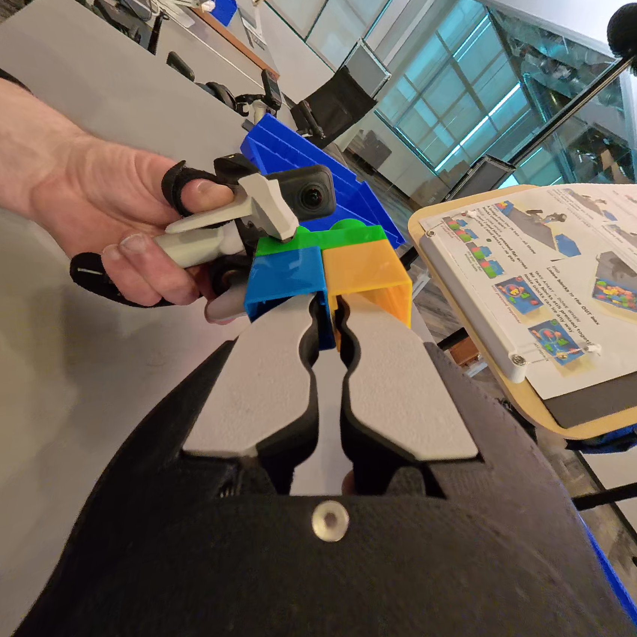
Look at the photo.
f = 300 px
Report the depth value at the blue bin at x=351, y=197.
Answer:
72.0 centimeters
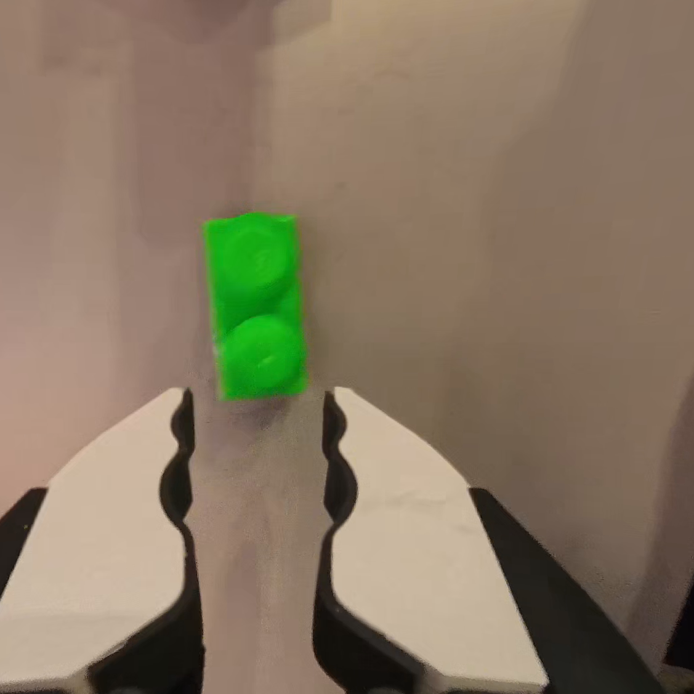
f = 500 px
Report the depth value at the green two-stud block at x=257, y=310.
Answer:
16.9 centimeters
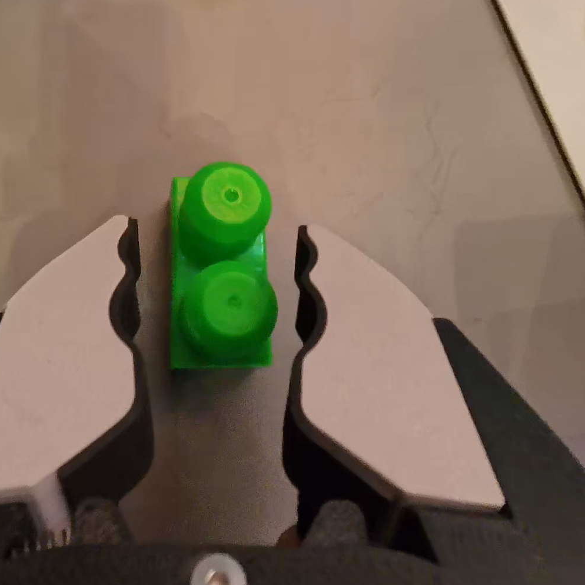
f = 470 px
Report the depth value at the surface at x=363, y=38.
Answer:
21.5 centimeters
